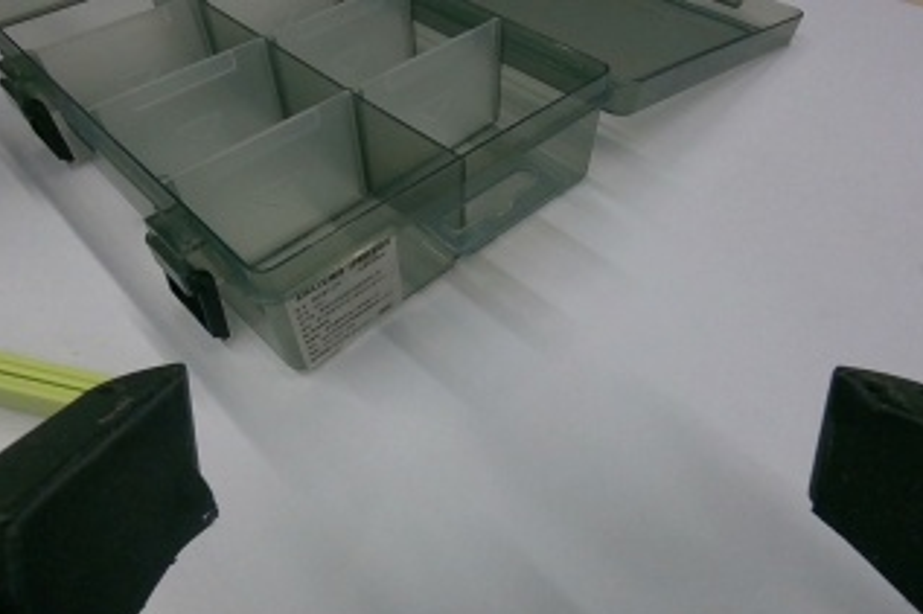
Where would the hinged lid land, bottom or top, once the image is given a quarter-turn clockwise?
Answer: bottom
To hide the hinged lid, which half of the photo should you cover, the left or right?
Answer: right
